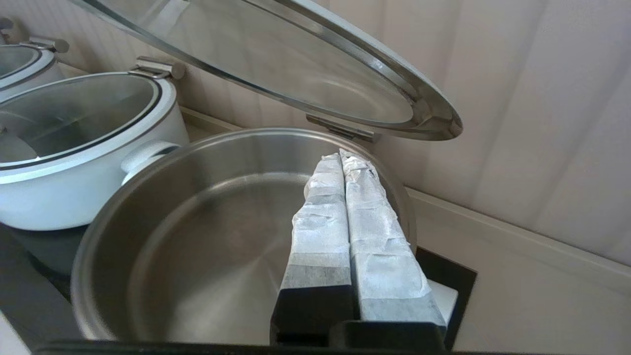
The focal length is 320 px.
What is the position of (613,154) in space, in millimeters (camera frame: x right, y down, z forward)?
(304, -24, 310)

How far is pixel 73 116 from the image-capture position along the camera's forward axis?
597mm

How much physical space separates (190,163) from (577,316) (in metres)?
0.475

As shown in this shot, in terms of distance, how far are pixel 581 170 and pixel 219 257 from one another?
0.423 metres

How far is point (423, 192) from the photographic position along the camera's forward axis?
0.460 m

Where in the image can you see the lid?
(306, 63)

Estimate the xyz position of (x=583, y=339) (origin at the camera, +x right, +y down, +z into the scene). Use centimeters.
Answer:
(25.9, 15.6, 29.4)

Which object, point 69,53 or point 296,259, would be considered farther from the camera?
point 69,53

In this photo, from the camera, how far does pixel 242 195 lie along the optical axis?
44.2 cm

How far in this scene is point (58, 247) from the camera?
43.5cm

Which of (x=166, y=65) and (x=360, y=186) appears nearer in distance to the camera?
(x=360, y=186)

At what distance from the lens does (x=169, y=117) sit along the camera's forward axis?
50.5 centimetres

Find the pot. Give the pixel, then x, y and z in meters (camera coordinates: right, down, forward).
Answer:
(196,232), at (-0.153, 0.071, 0.406)

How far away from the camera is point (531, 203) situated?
37.9 centimetres

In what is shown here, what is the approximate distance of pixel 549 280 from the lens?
34.1 cm

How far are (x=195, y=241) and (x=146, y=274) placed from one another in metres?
0.067

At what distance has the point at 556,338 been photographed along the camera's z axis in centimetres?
29.7

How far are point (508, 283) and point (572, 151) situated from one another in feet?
0.521

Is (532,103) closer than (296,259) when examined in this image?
No
